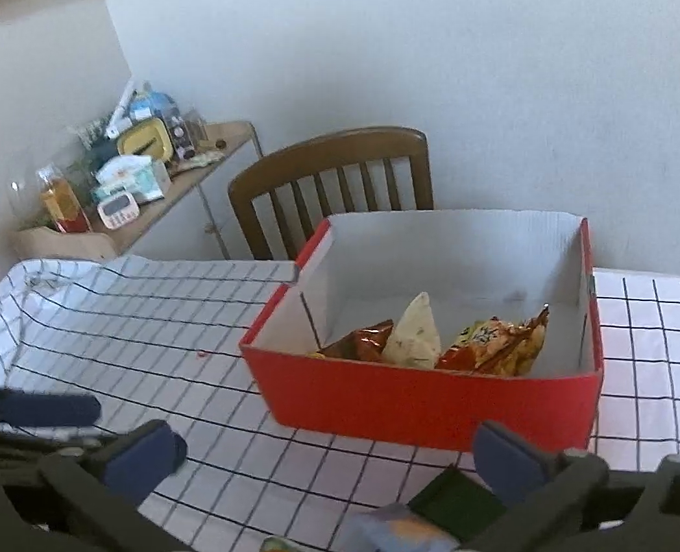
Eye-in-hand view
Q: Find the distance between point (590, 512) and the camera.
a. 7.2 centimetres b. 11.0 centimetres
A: a
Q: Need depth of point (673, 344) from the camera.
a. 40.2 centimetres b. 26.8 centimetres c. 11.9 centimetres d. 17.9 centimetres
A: a
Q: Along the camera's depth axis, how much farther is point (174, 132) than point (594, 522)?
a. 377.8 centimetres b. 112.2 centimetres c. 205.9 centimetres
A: b
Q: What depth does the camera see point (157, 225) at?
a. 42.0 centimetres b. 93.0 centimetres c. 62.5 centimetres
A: b
